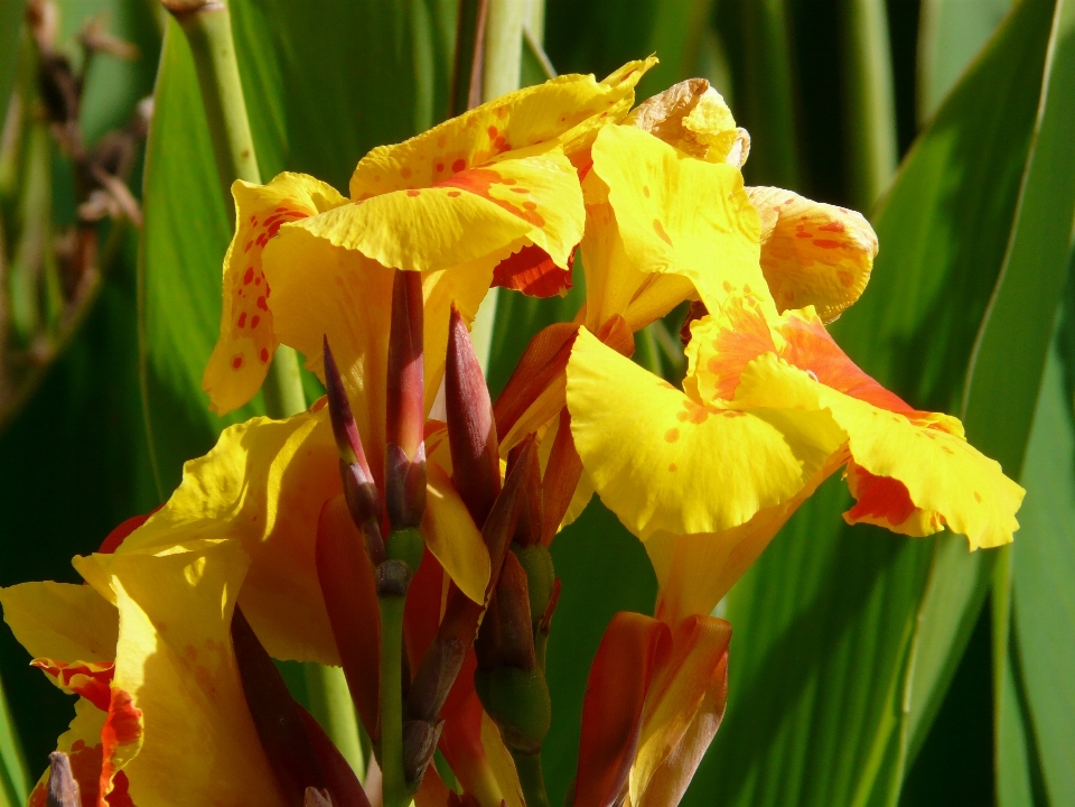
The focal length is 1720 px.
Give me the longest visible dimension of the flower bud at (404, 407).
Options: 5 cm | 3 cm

5 cm

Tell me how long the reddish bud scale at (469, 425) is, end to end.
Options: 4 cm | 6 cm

4 cm

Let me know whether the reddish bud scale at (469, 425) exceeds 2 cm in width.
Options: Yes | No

No

